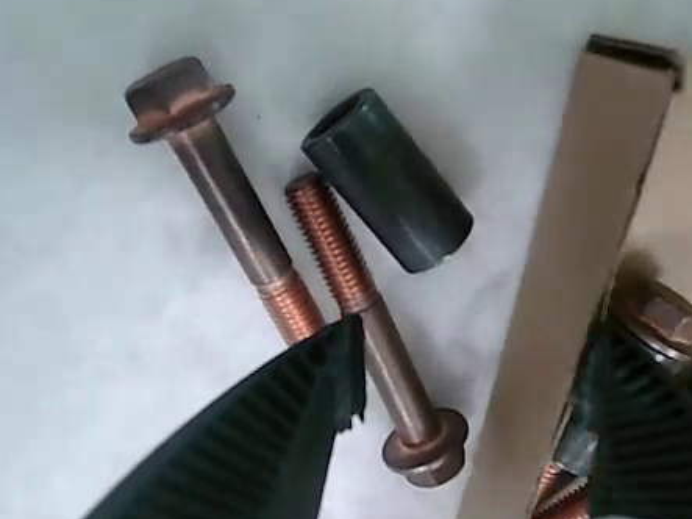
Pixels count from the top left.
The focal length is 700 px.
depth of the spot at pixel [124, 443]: 164mm
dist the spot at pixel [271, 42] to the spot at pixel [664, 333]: 95mm
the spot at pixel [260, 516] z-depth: 89mm
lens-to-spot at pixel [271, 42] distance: 129mm
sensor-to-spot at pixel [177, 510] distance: 89mm
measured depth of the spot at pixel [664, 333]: 138mm
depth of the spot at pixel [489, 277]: 149mm
